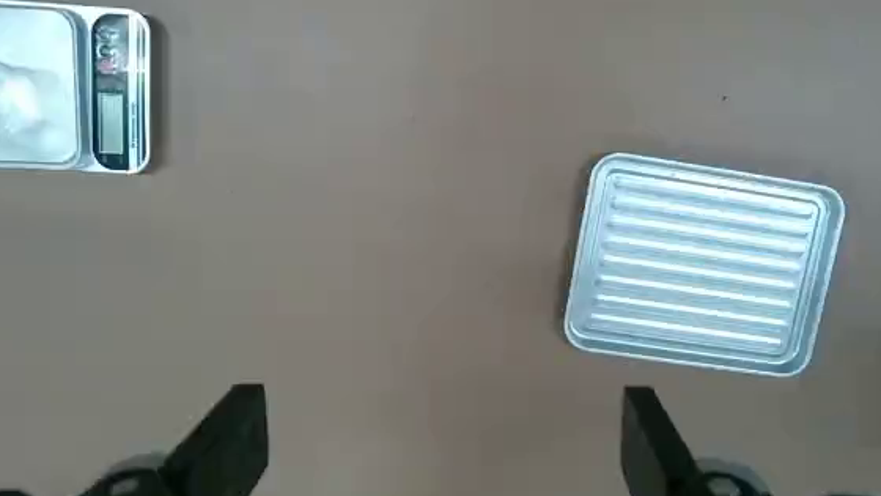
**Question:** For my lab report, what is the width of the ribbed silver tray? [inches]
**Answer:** Approximately 10 inches.

